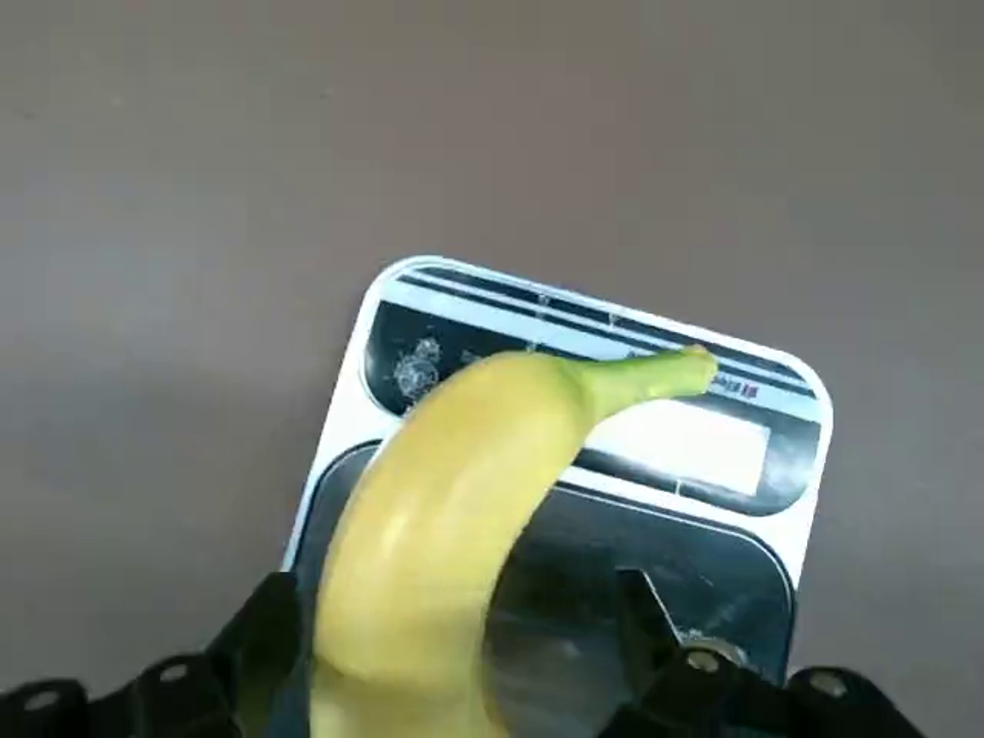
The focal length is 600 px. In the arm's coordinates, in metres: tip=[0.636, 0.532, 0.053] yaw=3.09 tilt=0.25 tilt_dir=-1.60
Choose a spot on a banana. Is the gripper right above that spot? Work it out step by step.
Banana: at (446, 498)
Spot straight below the gripper: (461, 580)
Offset right in the picture ~ 0.000 m
Offset up in the picture ~ 0.024 m
Picture right, in the arm's axes = (cos(yaw), sin(yaw)) = (cos(3.09), sin(3.09)) = (-0.999, 0.052)
Picture up, in the arm's axes = (-sin(yaw), cos(yaw)) = (-0.052, -0.999)
Move = offset right * picture right + offset up * picture up = 0.000 * (-0.999, 0.052) + 0.024 * (-0.052, -0.999) = (-0.001, -0.024) m
Target = tip + move = (0.636, 0.532) + (-0.001, -0.024) = (0.635, 0.508) m
Distance to move = sqrt((-0.001)**2 + (-0.024)**2) = 0.024 m
Lined up (within 0.02 m)? 0.024 >= 0.02, so no
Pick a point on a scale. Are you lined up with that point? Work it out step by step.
Scale: at (692, 491)
Spot straight below the gripper: (461, 580)
Offset right in the picture ~ 0.069 m
Offset up in the picture ~ 0.022 m
Picture right, in the arm's axes = (cos(yaw), sin(yaw)) = (cos(3.09), sin(3.09)) = (-0.999, 0.052)
Picture up, in the arm's axes = (-sin(yaw), cos(yaw)) = (-0.052, -0.999)
Move = offset right * picture right + offset up * picture up = 0.069 * (-0.999, 0.052) + 0.022 * (-0.052, -0.999) = (-0.070, -0.018) m
Target = tip + move = (0.636, 0.532) + (-0.070, -0.018) = (0.566, 0.514) m
Distance to move = sqrt((-0.070)**2 + (-0.018)**2) = 0.072 m
Lined up (within 0.02 m)? 0.072 >= 0.02, so no
